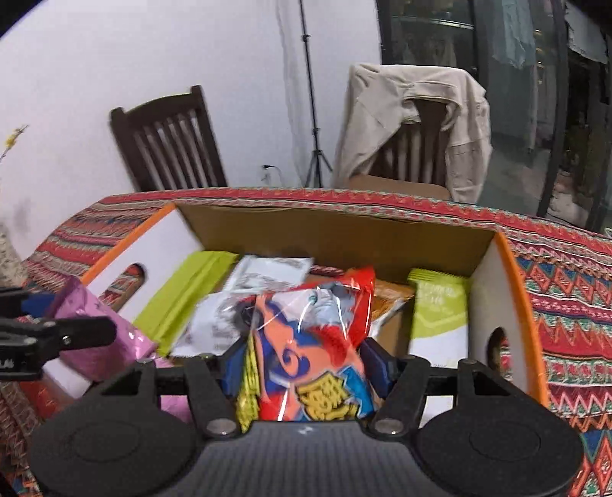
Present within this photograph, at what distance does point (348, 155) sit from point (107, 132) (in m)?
0.81

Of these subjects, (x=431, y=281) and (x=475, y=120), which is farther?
(x=475, y=120)

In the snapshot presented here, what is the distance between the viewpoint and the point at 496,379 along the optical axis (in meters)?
0.07

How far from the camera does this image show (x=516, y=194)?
1483mm

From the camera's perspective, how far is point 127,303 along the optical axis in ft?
0.75

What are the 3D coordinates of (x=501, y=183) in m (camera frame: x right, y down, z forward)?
(1.309, -0.623, 1.513)

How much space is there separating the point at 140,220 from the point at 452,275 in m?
0.49

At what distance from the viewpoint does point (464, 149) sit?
79.6cm

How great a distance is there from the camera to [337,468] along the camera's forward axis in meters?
0.04

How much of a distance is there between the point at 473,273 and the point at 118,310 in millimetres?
321

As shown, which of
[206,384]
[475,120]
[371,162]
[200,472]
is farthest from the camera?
[371,162]

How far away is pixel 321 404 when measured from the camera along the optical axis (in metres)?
0.11

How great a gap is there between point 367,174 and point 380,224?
87.1 cm

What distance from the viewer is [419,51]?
4.756 ft

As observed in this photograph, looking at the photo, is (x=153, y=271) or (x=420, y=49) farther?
(x=420, y=49)

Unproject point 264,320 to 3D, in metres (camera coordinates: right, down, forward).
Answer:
(-0.022, 0.023, 0.143)

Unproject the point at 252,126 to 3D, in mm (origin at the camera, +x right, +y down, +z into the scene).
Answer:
(-259, -701, 1180)

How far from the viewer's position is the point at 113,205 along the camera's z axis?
531 mm

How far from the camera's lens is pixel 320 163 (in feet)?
5.30

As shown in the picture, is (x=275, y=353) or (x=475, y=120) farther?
(x=475, y=120)

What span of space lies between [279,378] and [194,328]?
0.339 ft

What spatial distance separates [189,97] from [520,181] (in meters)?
1.96

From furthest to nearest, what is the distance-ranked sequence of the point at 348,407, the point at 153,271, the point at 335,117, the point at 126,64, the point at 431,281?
the point at 335,117, the point at 126,64, the point at 153,271, the point at 431,281, the point at 348,407
